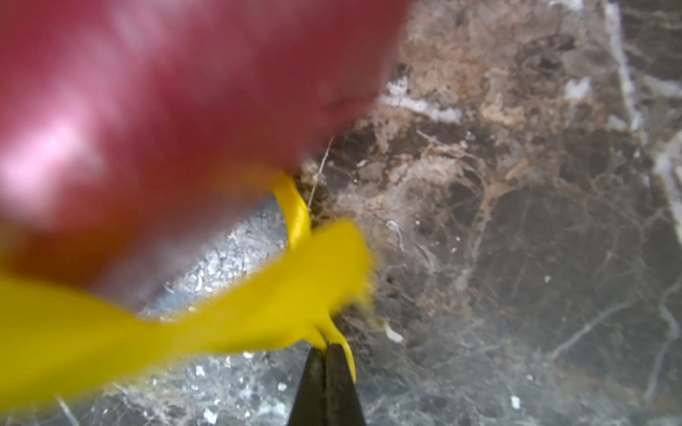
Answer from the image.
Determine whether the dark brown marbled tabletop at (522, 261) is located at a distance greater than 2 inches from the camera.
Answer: Yes.
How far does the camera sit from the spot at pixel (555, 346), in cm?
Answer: 10.9
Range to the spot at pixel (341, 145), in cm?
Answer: 9.5
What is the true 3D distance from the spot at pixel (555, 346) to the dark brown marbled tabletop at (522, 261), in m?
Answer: 0.036
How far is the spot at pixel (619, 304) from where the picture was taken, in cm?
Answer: 10.8
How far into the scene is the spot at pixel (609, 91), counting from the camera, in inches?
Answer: 3.8
